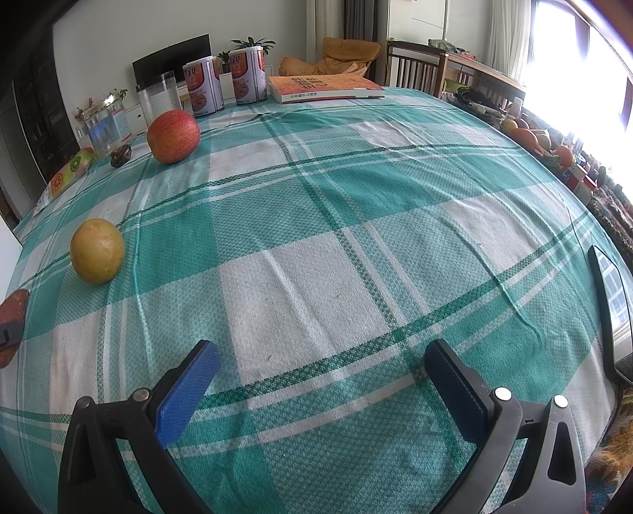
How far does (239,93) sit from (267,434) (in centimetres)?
50.6

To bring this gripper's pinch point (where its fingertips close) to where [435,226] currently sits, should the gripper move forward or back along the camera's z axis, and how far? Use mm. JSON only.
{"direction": "forward", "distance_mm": 31}

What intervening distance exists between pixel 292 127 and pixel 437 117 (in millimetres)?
262

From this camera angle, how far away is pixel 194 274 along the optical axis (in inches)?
5.43

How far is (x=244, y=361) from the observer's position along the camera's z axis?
10.7 cm

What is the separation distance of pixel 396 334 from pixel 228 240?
4.71 inches

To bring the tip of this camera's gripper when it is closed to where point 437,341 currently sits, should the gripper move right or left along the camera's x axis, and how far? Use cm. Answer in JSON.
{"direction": "right", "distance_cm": 5.2}

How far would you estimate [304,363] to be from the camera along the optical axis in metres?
0.107

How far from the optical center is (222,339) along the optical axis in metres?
0.113

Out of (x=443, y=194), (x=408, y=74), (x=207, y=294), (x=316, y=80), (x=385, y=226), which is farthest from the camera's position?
(x=408, y=74)

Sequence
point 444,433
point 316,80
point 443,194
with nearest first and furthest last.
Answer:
point 444,433 → point 443,194 → point 316,80

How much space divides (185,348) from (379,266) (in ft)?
0.390

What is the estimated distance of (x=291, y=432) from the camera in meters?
0.088

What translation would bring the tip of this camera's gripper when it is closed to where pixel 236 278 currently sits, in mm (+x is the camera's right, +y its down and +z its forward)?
(-49, -32, 6)

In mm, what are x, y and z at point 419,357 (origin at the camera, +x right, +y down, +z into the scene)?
(49, 42, 108)

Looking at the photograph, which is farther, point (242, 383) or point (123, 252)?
point (123, 252)

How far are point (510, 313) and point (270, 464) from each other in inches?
6.12

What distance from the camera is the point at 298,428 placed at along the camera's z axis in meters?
0.089

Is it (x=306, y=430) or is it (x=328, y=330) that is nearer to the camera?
(x=306, y=430)

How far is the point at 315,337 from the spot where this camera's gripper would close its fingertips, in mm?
15

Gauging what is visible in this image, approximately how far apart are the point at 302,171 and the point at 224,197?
72 mm

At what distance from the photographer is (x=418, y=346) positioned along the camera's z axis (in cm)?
11.1

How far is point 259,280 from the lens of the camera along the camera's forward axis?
5.31 inches

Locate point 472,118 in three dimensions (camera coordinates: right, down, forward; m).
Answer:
(0.318, -0.323, 0.360)

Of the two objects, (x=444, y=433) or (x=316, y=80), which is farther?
(x=316, y=80)

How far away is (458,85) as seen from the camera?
1.280m

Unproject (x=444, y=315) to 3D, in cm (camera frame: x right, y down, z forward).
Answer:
(6.8, 2.4, 12.0)
